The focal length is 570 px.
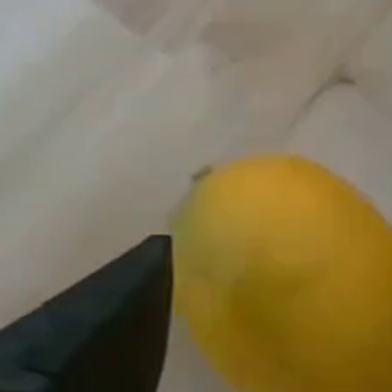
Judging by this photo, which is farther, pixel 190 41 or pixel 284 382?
pixel 190 41

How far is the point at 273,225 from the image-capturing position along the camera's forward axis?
4.75 inches

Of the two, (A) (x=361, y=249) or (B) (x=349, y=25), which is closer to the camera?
(A) (x=361, y=249)

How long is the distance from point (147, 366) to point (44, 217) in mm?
96

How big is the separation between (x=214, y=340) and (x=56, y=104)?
3.83 inches

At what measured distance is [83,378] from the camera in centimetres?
6.7

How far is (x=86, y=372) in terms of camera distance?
2.68 inches

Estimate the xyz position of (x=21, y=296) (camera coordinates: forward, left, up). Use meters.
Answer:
(0.172, 0.050, -0.029)

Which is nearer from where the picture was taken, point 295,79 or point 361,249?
point 361,249

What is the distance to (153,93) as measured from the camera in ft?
0.61

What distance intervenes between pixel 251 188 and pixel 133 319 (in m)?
0.05

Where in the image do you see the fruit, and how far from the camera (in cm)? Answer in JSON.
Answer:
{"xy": [298, 298], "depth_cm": 11.7}

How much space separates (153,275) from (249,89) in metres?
0.11

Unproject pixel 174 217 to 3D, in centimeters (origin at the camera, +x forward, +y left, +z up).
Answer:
(17.7, 0.6, -0.6)

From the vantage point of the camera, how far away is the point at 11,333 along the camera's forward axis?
71 mm

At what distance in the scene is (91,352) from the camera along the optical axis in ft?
0.23

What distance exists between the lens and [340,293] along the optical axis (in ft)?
0.38

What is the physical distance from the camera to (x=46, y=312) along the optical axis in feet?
0.25
